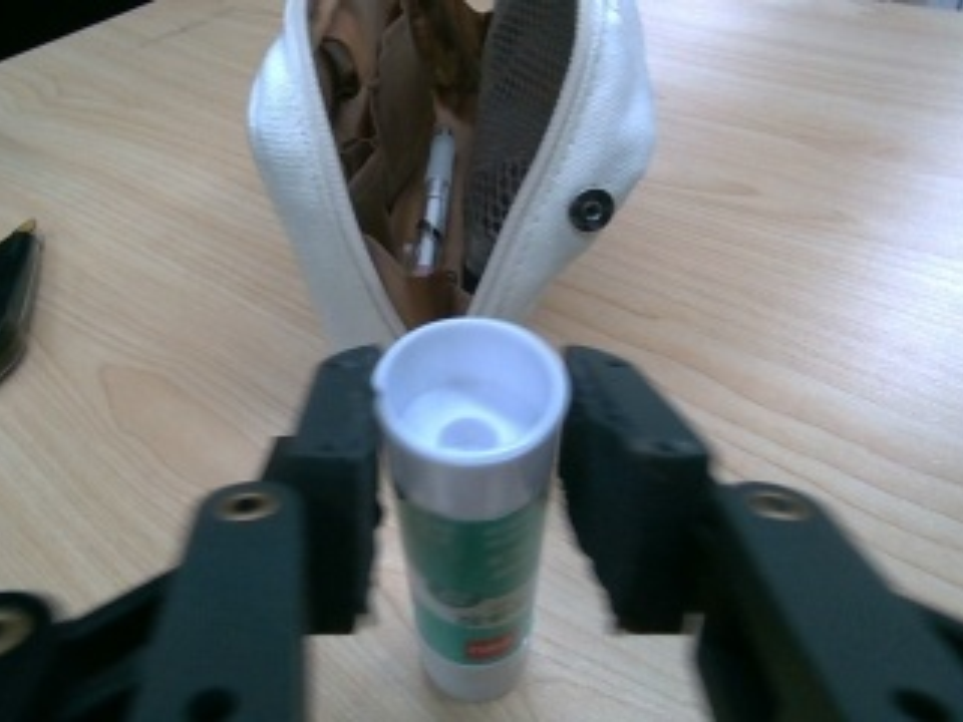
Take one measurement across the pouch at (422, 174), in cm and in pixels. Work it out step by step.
Physical size ≈ 8.4 cm
Edges: (263, 174), (639, 174)
Size in pixels = 639 − 263 = 376 px
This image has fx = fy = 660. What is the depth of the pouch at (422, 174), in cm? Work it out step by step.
Depth = focal length × physical size / size in pixels = 660 × 8.4 / 376 = 14.7 cm
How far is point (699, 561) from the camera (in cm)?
7.3
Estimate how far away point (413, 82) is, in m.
0.28
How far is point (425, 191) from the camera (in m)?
0.27
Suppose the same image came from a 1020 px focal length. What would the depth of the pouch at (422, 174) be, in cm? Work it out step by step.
Depth = focal length × physical size / size in pixels = 1020 × 8.4 / 376 = 22.8 cm
